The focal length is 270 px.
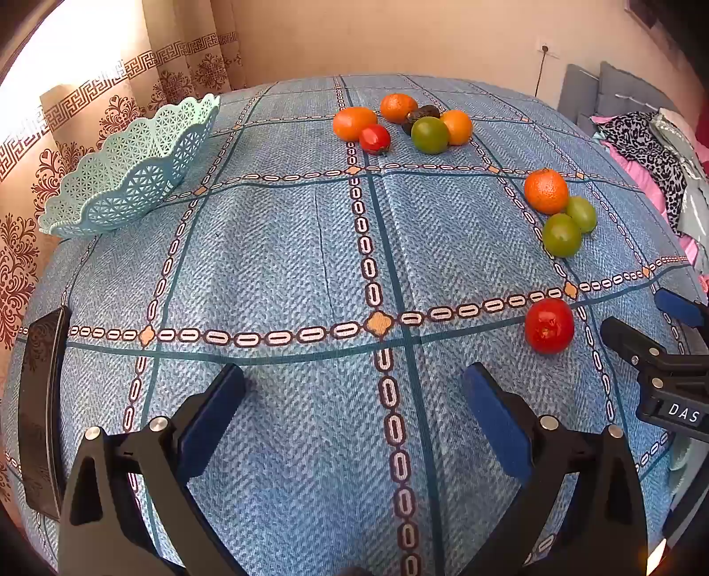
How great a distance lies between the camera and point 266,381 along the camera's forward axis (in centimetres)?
11.4

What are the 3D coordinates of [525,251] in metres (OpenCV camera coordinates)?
(0.114, -0.025, 0.152)

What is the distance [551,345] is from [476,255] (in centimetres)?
7.1

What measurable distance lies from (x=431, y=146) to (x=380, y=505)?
24.7 centimetres

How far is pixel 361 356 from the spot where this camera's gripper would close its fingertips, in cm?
1.3

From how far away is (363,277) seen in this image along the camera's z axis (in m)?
0.143

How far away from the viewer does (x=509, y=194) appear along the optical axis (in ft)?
0.609

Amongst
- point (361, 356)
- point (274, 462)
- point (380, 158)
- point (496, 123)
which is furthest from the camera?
point (496, 123)

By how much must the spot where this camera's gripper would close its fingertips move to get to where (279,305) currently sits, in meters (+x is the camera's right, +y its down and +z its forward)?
(-0.036, -0.028, 0.005)

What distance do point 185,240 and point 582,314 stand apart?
0.862 ft

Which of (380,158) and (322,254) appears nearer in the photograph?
(322,254)

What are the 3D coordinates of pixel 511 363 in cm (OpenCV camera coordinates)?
(7.8, 3.6, 11.4)

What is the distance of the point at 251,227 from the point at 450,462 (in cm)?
17.0

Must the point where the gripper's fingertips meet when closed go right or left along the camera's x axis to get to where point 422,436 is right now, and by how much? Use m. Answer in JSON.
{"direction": "right", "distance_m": 0.030}

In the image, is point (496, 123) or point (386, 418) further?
point (496, 123)

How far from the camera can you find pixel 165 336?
12.1 cm

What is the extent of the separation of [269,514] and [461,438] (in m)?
0.087

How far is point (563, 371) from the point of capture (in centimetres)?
10.7

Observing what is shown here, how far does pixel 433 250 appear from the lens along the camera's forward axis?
0.502 feet

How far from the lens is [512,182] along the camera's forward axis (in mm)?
195

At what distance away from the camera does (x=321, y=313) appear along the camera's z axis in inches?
5.22

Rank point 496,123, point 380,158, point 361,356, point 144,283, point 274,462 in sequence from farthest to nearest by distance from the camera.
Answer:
point 496,123 > point 380,158 > point 144,283 > point 361,356 > point 274,462

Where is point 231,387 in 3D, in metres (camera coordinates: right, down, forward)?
(-0.048, 0.039, 0.098)

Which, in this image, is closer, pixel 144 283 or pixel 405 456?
pixel 405 456

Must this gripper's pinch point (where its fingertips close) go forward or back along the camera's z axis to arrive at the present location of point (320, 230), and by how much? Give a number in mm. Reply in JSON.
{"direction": "forward", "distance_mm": 33}

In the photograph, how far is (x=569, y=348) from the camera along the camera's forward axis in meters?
0.113

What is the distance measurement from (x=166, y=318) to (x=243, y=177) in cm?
13.0
